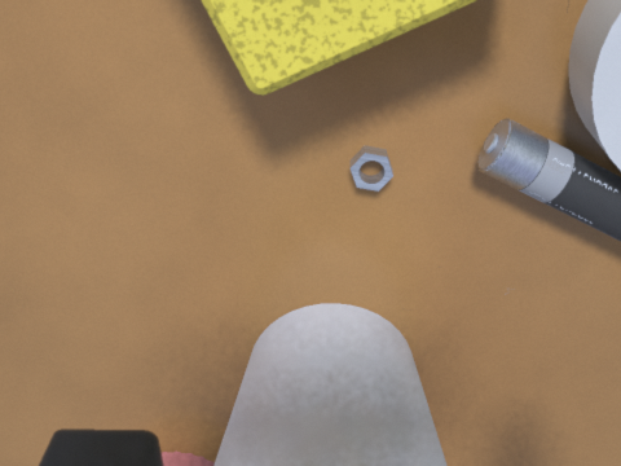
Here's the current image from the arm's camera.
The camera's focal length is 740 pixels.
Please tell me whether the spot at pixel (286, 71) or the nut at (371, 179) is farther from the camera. nut at (371, 179)
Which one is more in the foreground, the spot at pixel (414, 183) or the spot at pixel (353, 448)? spot at pixel (353, 448)
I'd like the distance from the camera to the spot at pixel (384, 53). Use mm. 174
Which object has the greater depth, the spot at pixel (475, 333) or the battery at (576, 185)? spot at pixel (475, 333)
